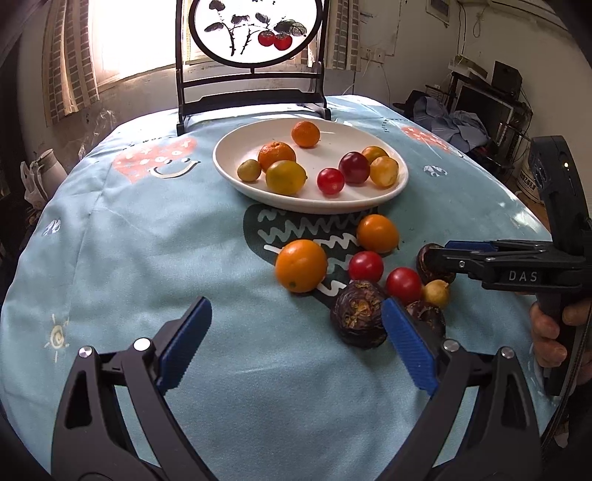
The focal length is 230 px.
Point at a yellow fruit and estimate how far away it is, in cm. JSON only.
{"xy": [286, 176], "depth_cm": 22.1}
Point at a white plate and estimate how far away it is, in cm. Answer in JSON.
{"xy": [340, 139], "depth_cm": 36.0}
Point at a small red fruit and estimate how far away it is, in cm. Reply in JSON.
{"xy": [366, 266], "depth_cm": 16.3}
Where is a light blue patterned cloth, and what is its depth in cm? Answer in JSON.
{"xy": [274, 398], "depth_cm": 11.1}
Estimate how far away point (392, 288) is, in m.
0.156
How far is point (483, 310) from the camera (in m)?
0.152
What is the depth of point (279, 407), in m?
0.107
